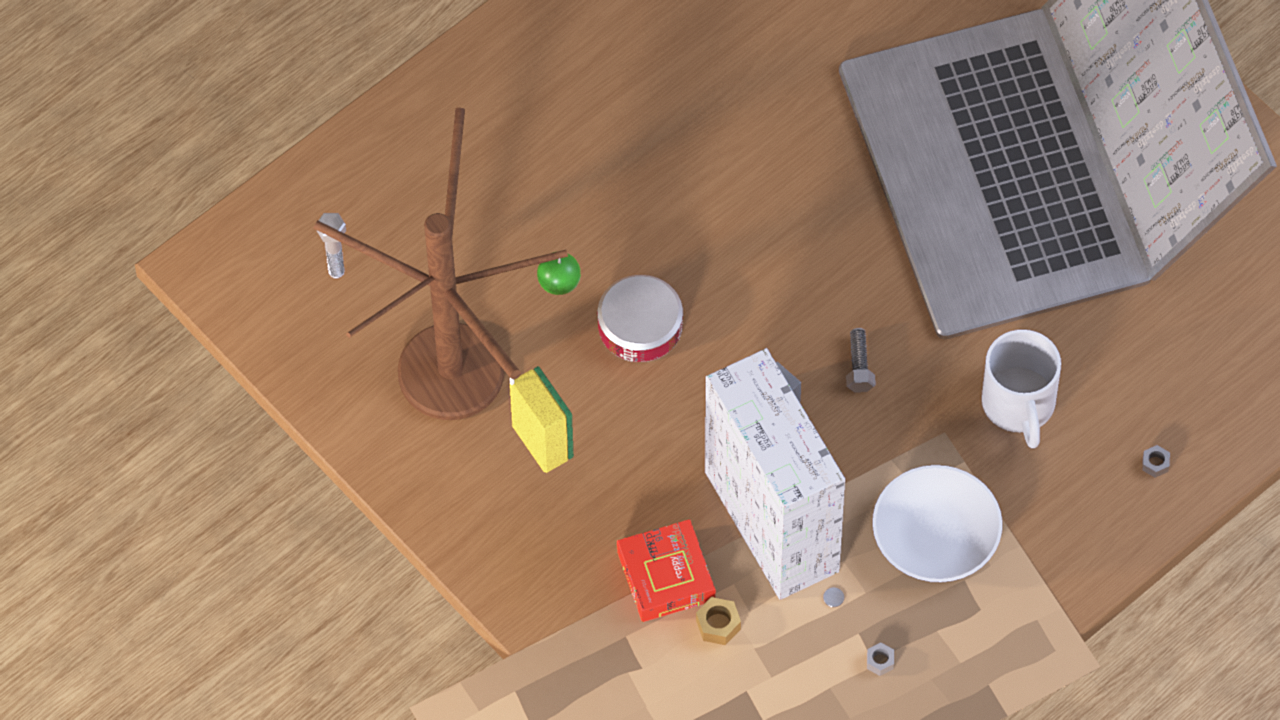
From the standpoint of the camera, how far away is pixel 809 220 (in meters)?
5.055

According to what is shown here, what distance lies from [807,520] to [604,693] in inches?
10.71

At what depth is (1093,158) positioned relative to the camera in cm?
507.2

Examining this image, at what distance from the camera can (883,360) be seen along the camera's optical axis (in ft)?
16.340

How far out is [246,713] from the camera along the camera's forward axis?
5.614 m

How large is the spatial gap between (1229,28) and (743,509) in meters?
1.443

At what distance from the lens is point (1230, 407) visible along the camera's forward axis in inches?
194.98

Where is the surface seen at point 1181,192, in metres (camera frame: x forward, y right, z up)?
(4.972, 0.542, 0.168)

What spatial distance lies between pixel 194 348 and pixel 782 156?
101.6 cm

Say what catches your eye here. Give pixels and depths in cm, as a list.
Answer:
- bolt (859,363): 495.7 cm
- mug (1021,382): 496.3 cm

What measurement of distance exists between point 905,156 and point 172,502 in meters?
1.111

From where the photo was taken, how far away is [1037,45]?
513.4cm

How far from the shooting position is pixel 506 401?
16.281 feet

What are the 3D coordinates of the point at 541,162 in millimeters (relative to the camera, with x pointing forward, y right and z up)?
(5090, -101, 202)

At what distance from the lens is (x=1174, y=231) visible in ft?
16.333
